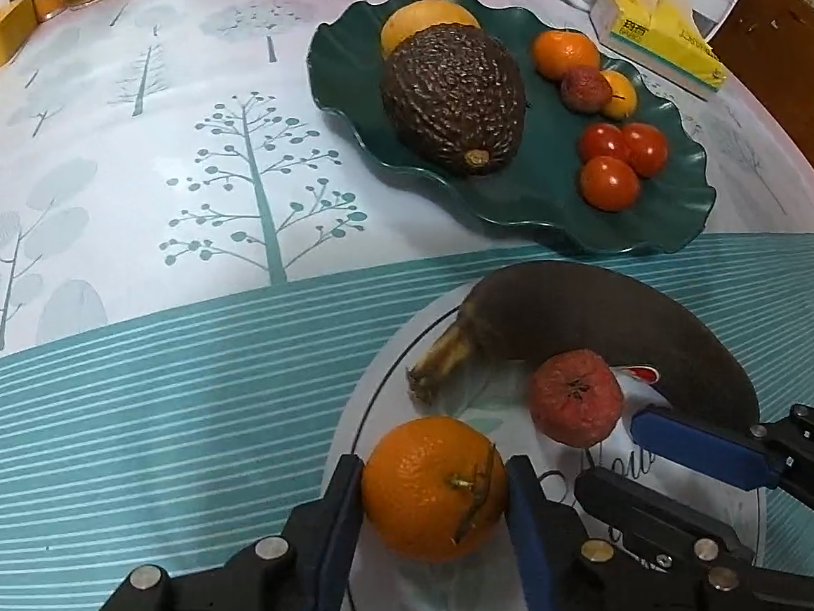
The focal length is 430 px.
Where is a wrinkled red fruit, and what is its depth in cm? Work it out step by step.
Pixel: (576, 399)
Edges: (553, 356), (596, 444)
Size in the image = √((596 − 553)² + (444 − 356)²) = 98 px
Actual size ≈ 3.1 cm
Distance from the camera = focal length × actual size ÷ size in the image = 430 × 3.1 ÷ 98 = 13.6 cm
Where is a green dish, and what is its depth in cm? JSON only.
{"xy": [670, 215], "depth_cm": 19.3}
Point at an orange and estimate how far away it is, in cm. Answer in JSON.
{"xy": [434, 489], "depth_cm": 10.1}
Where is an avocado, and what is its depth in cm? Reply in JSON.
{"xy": [456, 94], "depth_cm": 13.8}
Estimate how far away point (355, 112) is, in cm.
16.0
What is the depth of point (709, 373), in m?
0.14
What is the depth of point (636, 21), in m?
0.27
